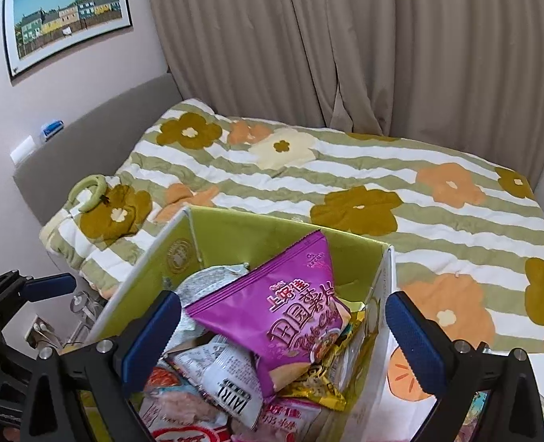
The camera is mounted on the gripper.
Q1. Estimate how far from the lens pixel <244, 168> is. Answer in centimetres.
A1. 80.3 cm

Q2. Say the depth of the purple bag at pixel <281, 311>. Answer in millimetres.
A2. 153 mm

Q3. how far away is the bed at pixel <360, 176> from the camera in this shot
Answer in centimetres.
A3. 69.6 cm

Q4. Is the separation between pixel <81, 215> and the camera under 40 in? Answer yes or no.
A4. Yes

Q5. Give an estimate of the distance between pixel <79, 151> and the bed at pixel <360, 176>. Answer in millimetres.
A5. 1047 mm

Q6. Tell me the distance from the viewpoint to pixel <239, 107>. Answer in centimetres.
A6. 115.6 cm

